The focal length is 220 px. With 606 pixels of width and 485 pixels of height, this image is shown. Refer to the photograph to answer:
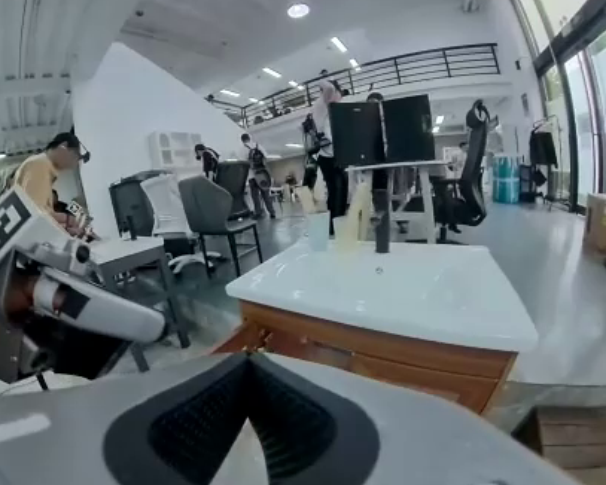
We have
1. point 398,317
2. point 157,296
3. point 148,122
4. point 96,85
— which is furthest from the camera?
point 148,122

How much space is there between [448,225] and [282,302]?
63.55 inches

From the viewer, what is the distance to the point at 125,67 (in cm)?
218.5

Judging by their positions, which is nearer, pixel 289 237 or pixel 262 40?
pixel 289 237

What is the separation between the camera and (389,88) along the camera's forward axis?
15.498 feet

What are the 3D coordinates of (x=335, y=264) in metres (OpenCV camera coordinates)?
(0.090, 0.058, 0.620)

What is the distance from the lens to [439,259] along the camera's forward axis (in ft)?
1.860

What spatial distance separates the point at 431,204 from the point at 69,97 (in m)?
3.951

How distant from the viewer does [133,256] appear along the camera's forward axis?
3.191 feet

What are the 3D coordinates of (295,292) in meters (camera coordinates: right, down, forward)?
(-0.014, 0.105, 0.472)

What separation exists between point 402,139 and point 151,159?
328.4 centimetres

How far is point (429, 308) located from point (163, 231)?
1.899 meters

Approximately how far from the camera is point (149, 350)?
48.25 inches

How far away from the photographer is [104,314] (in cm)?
10.9

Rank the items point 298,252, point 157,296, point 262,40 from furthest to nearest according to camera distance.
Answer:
1. point 262,40
2. point 157,296
3. point 298,252

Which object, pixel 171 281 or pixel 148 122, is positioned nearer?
pixel 171 281

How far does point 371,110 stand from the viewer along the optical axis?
1.528 m

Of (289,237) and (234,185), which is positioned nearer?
(234,185)

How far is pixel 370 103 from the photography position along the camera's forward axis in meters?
1.512

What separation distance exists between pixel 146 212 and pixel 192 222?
85.4cm

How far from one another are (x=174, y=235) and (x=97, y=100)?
7.542 feet

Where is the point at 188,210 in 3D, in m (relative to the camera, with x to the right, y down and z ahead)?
(-0.799, -0.233, 1.433)

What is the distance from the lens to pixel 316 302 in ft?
1.395
